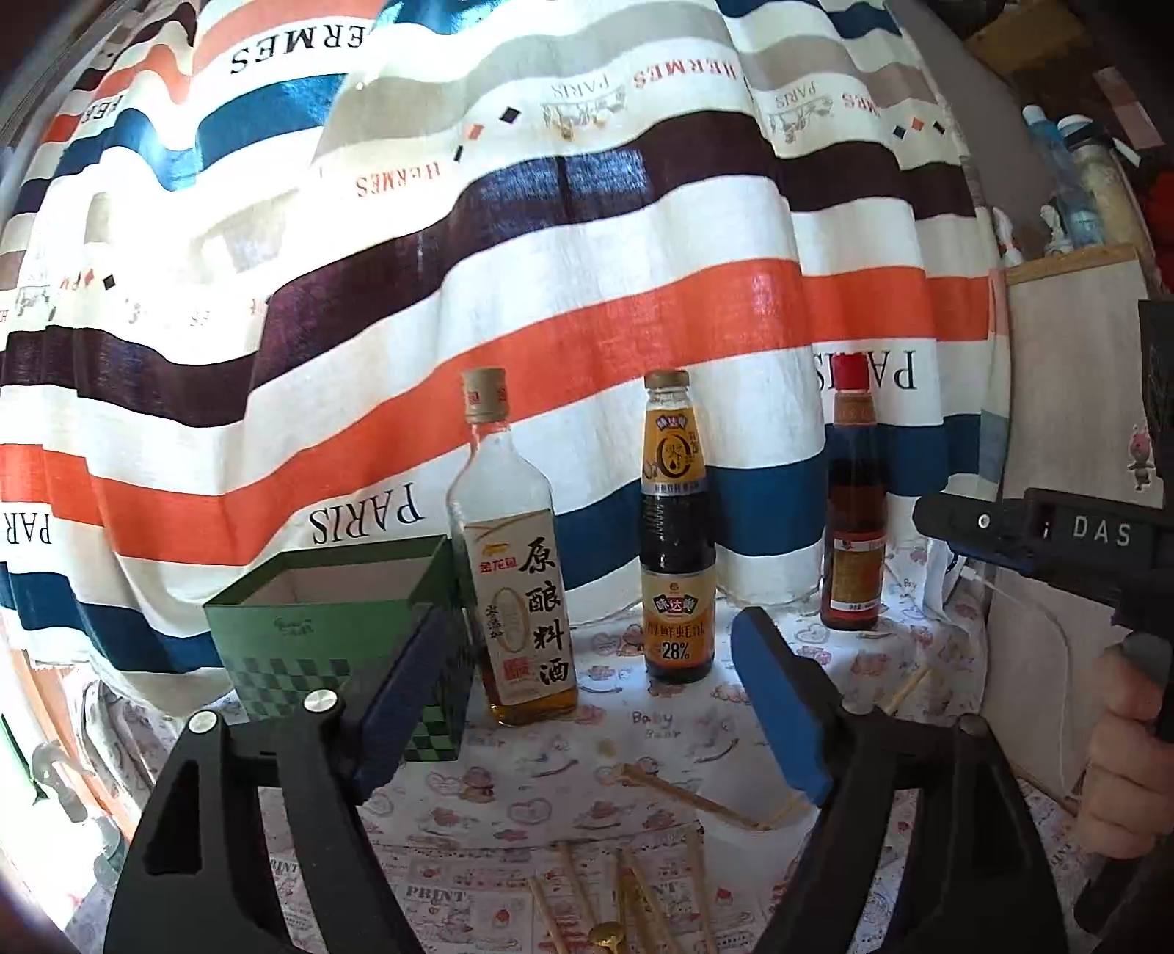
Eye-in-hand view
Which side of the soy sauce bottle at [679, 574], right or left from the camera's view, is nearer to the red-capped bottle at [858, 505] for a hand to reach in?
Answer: right
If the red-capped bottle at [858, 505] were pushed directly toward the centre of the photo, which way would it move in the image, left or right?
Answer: left
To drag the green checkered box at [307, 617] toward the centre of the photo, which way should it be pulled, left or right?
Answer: right
